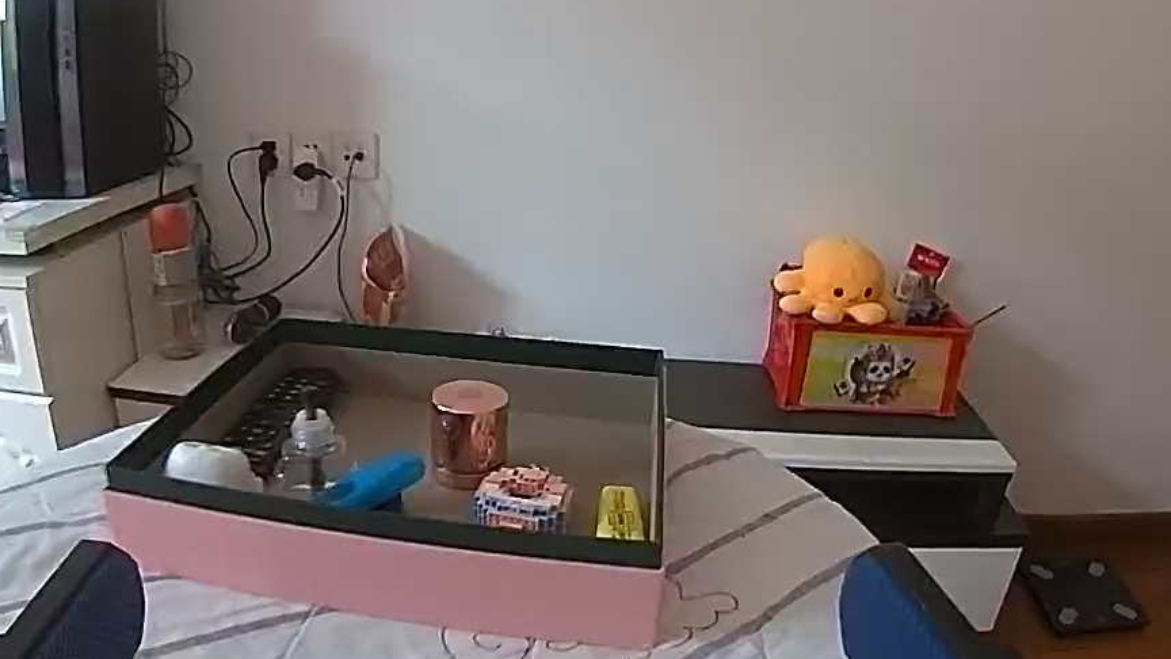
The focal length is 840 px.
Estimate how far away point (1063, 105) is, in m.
1.271
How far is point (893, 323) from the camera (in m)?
1.255
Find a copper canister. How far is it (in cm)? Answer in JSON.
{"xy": [468, 411], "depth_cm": 48.0}
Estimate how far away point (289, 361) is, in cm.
60.8
